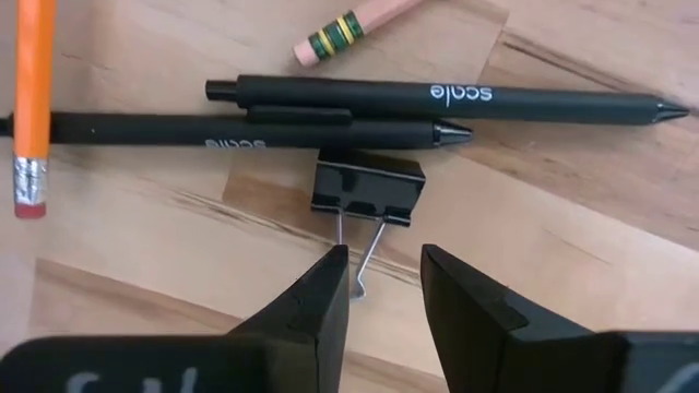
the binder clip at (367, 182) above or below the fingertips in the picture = Above.
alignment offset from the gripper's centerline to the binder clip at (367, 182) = 0.7 centimeters left, then 2.2 centimeters up.
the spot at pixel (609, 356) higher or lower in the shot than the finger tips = Lower.
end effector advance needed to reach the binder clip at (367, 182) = 0.7 centimeters.
